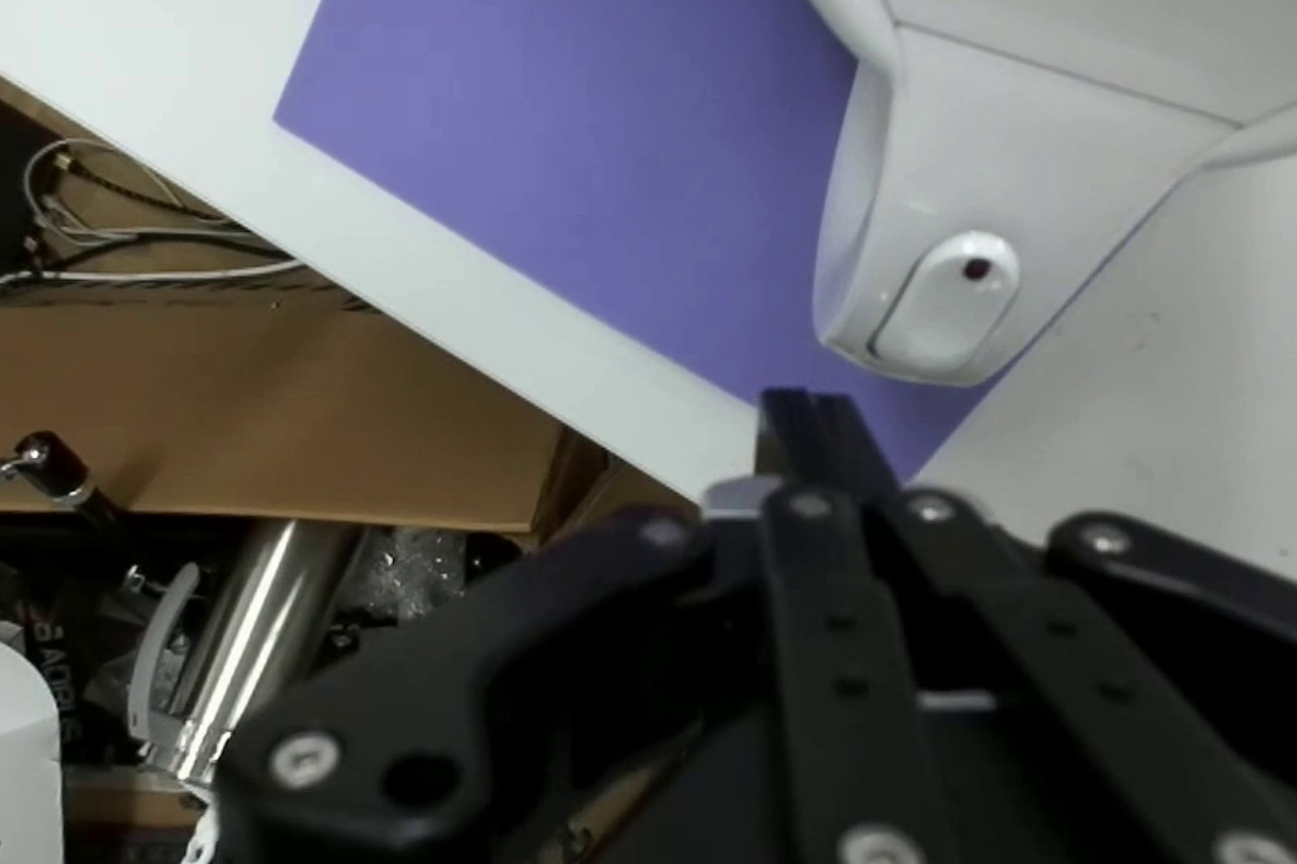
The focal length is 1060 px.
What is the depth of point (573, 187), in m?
0.356
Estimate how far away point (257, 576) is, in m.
0.789
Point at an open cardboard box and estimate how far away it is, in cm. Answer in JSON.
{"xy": [180, 400], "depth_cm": 86.7}
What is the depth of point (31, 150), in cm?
118.3
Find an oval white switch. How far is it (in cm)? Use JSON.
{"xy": [947, 308], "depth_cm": 17.3}
